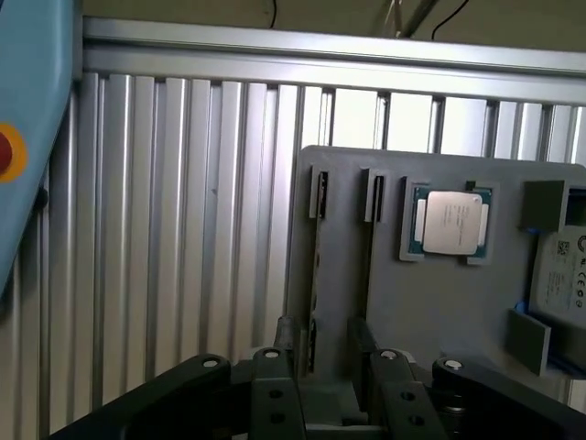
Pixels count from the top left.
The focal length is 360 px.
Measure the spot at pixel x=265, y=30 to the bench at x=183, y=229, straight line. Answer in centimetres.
Close to 15.4 cm.
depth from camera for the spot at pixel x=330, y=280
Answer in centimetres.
About 26.0 cm from the camera.
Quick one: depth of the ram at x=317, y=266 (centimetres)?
That's 25.5 cm.
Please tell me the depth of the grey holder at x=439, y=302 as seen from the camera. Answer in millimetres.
Estimated at 261 mm.
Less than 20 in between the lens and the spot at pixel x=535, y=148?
yep
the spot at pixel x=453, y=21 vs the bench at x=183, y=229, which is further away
The spot at pixel x=453, y=21 sits farther back.
